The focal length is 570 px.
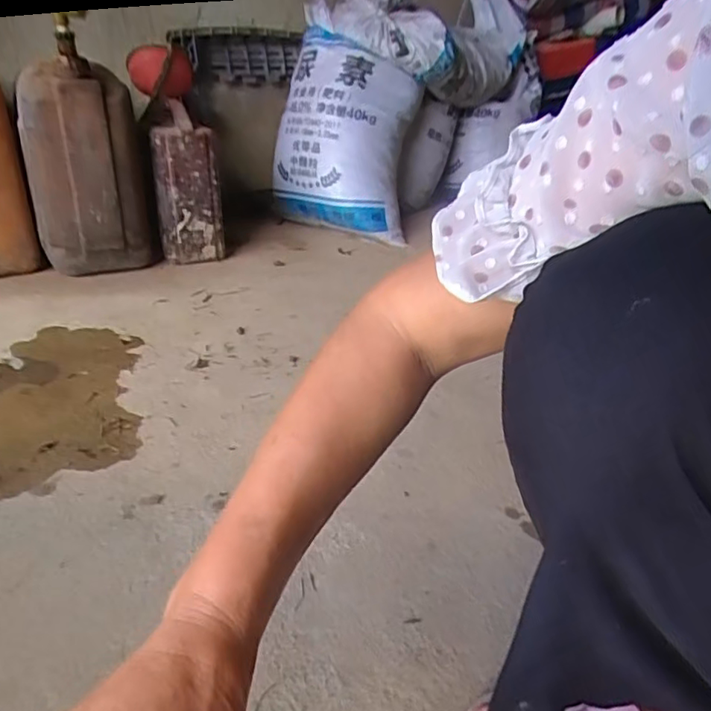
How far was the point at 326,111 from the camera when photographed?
1.646 m

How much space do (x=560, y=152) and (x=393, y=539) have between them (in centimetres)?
49.4

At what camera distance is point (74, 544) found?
0.612 meters

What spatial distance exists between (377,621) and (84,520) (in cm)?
34.4

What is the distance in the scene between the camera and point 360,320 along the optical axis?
13.82 inches

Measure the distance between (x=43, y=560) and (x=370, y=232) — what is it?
124.4 cm

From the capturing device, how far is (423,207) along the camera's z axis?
199.6 cm

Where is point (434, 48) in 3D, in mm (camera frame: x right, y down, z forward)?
(233, -912, 1705)

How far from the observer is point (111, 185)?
116.7 centimetres

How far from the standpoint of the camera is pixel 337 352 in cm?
33.7

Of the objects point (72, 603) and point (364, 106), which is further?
point (364, 106)

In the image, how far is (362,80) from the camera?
5.301ft

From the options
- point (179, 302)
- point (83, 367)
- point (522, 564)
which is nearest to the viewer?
point (522, 564)

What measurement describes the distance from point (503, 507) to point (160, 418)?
1.595 ft

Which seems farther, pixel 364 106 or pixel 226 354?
pixel 364 106

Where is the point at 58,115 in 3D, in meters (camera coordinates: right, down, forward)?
(-0.554, -0.447, 1.072)

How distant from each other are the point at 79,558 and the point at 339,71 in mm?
1501

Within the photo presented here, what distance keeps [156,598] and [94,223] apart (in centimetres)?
91.2

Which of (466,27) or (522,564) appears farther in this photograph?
(466,27)

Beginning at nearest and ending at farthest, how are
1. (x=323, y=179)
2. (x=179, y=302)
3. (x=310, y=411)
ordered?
(x=310, y=411)
(x=179, y=302)
(x=323, y=179)

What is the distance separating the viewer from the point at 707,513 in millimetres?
179

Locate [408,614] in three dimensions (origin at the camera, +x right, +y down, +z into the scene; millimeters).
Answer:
(50, 244, 541)

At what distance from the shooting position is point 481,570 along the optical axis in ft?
1.967
